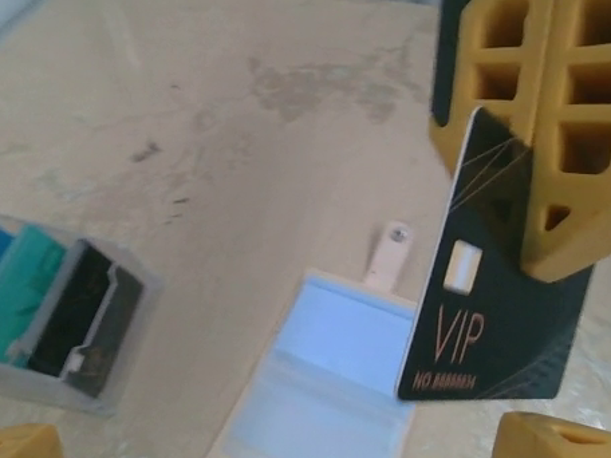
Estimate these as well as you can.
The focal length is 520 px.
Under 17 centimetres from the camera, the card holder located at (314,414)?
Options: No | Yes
No
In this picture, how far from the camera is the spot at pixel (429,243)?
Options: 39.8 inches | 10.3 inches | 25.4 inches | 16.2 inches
16.2 inches
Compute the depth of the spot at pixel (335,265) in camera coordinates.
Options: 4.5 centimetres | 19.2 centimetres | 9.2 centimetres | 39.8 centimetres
39.8 centimetres
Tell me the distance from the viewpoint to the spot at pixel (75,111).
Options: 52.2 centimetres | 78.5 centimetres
52.2 centimetres
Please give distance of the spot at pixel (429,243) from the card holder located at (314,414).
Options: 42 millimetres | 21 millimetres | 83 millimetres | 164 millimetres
164 millimetres
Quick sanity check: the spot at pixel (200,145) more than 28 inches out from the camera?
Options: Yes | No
No
